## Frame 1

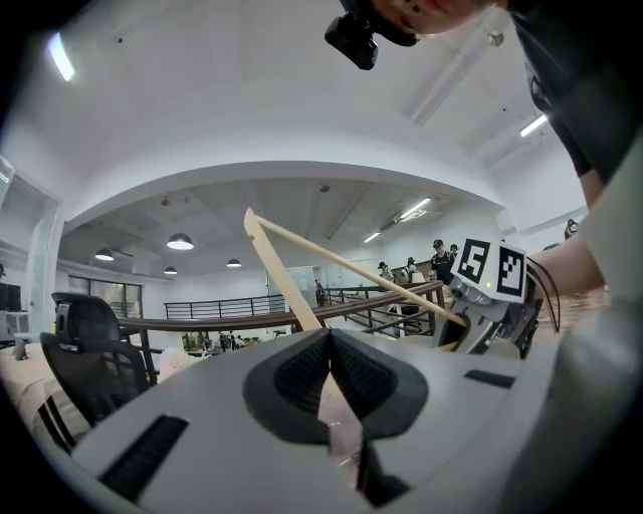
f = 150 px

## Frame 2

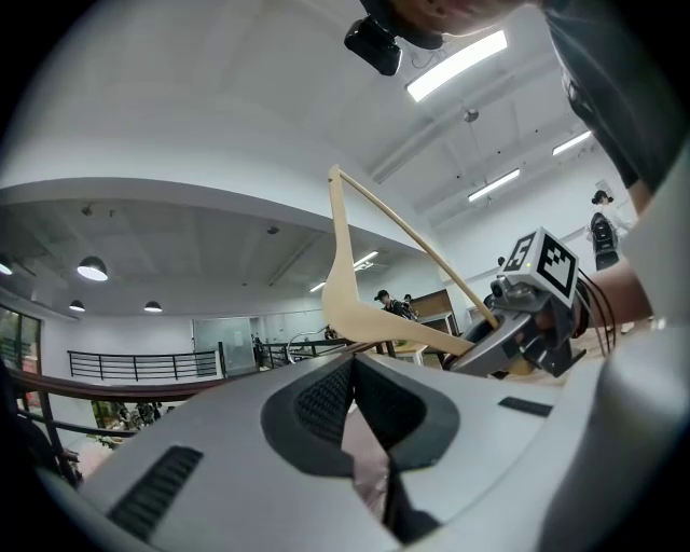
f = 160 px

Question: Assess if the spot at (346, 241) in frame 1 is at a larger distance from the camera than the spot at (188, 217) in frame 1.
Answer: Yes

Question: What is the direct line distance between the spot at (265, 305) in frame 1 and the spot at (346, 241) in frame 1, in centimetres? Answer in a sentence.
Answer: Going straight from the spot at (265, 305) in frame 1 to the spot at (346, 241) in frame 1 covers 378 centimeters.

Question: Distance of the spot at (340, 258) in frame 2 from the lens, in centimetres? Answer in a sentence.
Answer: The depth at the spot at (340, 258) in frame 2 is 22 centimeters.

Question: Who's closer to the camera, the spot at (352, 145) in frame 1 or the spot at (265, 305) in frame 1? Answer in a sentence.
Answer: Between the spot at (352, 145) in frame 1 and the spot at (265, 305) in frame 1, the lens is nearest to the spot at (352, 145) in frame 1.

